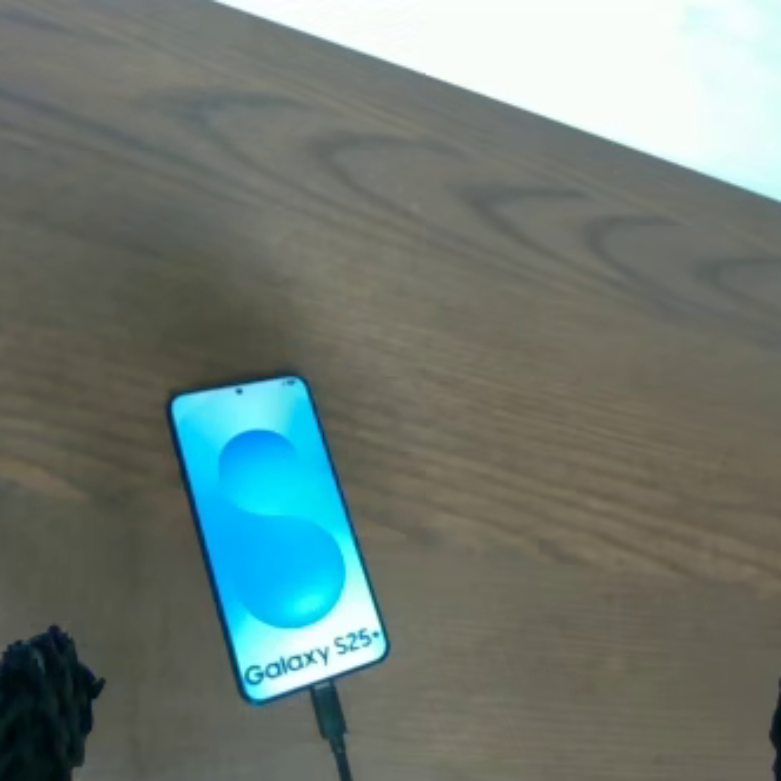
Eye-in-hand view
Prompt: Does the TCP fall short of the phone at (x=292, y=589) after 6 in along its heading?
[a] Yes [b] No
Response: [a] Yes

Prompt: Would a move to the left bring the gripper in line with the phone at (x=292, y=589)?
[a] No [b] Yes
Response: [b] Yes

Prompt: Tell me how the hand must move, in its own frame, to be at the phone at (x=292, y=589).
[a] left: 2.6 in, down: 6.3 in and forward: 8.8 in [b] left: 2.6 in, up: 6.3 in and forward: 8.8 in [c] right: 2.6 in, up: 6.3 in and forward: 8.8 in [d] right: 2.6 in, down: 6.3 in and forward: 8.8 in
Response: [a] left: 2.6 in, down: 6.3 in and forward: 8.8 in

